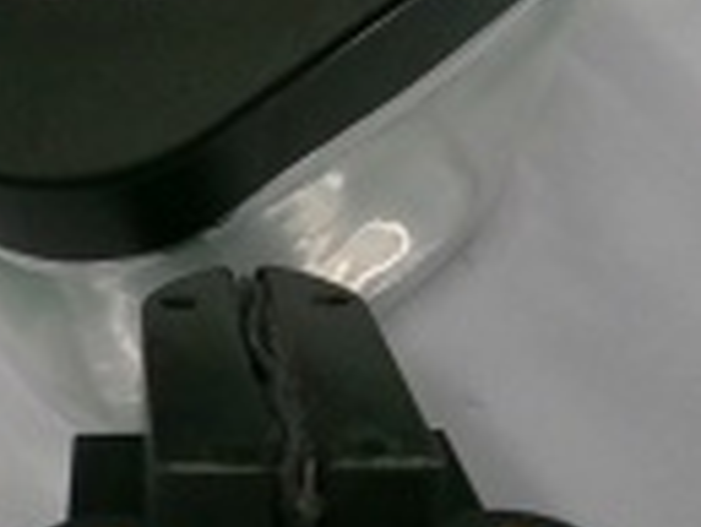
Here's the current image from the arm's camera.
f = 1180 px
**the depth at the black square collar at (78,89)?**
8.2cm

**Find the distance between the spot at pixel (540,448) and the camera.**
15.8cm

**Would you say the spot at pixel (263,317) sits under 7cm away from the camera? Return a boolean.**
false

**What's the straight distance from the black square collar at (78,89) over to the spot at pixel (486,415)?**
9.1cm

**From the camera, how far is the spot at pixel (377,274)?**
16.6cm

